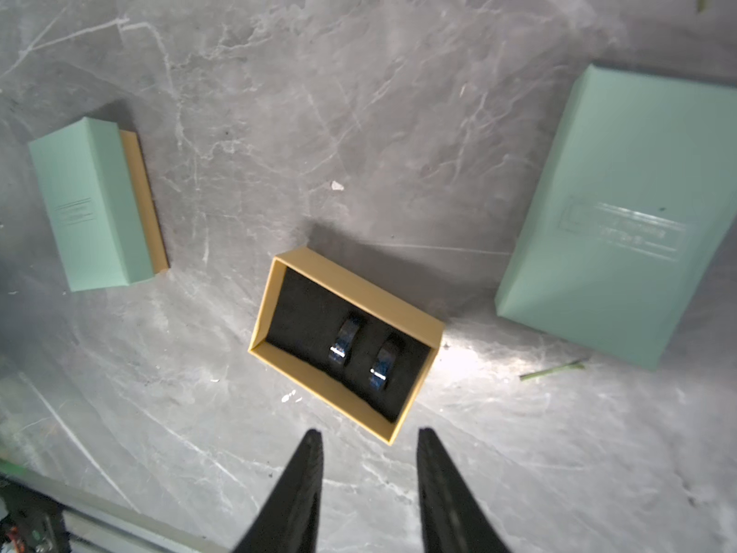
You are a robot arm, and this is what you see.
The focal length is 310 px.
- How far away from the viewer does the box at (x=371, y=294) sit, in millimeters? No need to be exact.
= 138
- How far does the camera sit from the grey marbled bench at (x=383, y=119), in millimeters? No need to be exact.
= 129
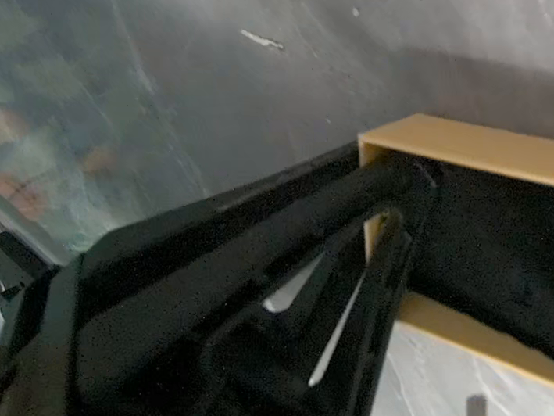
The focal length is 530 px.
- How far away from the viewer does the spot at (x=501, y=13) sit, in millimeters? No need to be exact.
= 116
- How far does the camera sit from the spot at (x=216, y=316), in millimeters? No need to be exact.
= 112
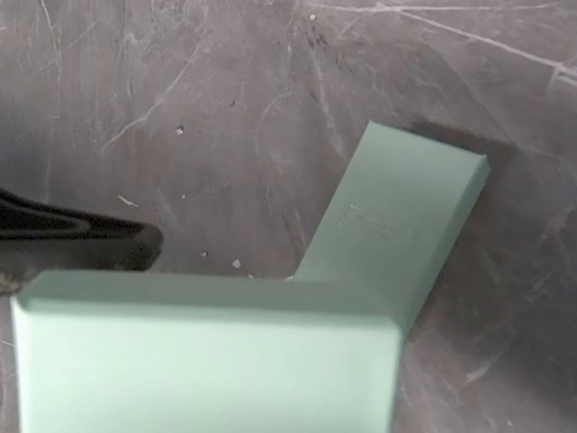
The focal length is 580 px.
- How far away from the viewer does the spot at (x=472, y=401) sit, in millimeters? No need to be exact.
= 246
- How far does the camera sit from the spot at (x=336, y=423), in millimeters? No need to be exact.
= 76
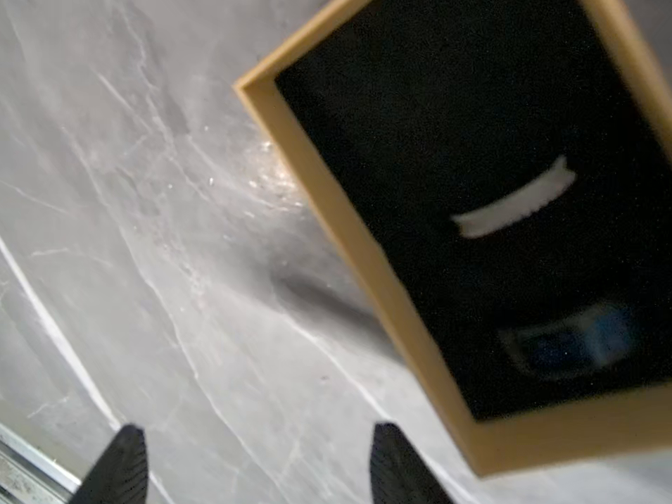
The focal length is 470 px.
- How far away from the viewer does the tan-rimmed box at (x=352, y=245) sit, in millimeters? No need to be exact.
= 97
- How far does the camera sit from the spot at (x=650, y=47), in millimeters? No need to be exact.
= 83
